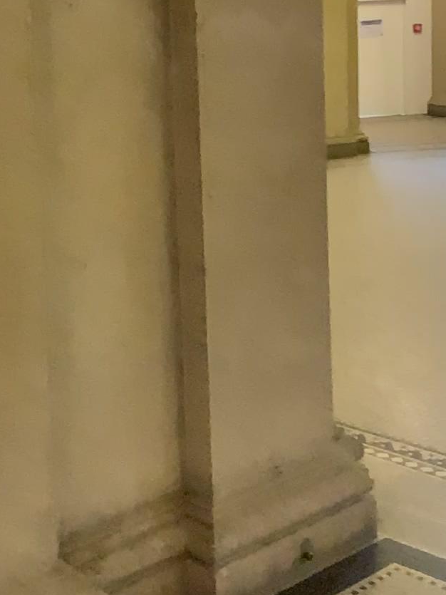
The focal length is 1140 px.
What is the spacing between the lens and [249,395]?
336 centimetres

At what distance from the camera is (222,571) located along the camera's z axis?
128 inches

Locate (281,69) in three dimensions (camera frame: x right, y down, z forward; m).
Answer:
(0.17, -0.65, 3.23)

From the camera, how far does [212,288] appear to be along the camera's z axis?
10.3 ft

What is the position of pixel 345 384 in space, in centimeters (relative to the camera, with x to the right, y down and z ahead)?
(53, 37, 507)

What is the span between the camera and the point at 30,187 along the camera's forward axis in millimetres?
2749

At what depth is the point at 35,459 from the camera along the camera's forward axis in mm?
2901

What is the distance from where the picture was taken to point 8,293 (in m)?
2.69

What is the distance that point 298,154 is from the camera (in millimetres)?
3330

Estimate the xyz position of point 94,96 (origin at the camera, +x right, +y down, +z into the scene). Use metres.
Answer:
(-0.33, -0.52, 2.90)

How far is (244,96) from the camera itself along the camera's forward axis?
3.14 metres

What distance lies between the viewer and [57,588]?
2.87m
